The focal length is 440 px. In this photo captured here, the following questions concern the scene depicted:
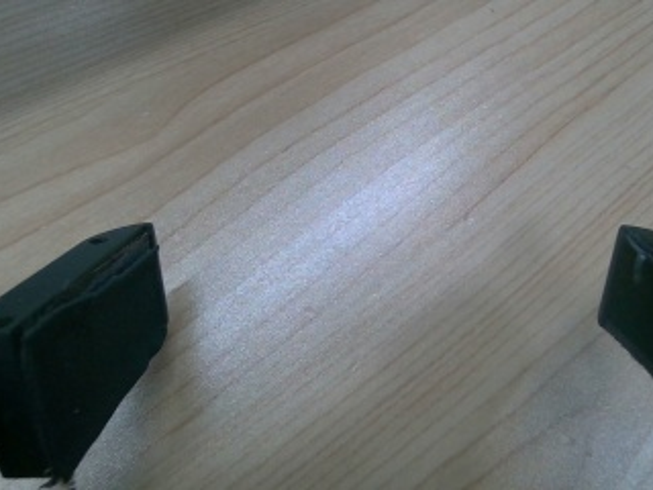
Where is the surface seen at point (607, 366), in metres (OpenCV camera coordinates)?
(0.071, 0.031, 0.108)

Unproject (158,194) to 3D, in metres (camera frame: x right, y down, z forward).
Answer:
(-0.044, -0.013, 0.118)

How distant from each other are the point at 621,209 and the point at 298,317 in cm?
10.0

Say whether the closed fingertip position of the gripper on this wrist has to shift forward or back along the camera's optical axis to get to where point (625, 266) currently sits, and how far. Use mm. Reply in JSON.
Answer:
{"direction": "back", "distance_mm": 31}

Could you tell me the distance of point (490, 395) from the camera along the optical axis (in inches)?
4.07

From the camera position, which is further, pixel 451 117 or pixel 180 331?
pixel 451 117

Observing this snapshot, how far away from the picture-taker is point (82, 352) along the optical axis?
67mm

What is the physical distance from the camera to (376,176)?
0.410 feet

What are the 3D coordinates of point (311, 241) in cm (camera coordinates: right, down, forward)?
(-0.4, -0.1, 11.6)

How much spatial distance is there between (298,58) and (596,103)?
0.099 m

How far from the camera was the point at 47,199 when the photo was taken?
0.381 ft

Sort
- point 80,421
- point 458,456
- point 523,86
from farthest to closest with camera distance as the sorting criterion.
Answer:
1. point 523,86
2. point 458,456
3. point 80,421

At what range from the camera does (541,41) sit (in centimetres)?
15.0

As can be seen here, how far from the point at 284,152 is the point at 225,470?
81 mm

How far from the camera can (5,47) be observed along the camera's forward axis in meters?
0.134

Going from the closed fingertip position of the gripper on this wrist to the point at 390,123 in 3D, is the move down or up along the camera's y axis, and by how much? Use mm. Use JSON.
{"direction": "up", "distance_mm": 39}

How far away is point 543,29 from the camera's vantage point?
0.153 m

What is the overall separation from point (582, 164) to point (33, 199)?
15.4 cm

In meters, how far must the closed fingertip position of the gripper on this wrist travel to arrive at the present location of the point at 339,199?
0.022

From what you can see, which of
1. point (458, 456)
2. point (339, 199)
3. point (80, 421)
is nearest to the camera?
point (80, 421)

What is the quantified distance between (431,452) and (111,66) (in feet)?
0.447

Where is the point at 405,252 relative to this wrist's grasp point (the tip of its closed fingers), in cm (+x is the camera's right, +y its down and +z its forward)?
(0.4, 0.0, 0.6)

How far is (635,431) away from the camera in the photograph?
0.102 meters

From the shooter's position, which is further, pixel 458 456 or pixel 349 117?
pixel 349 117

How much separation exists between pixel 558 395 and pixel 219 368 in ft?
0.267

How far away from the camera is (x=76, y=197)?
0.383ft
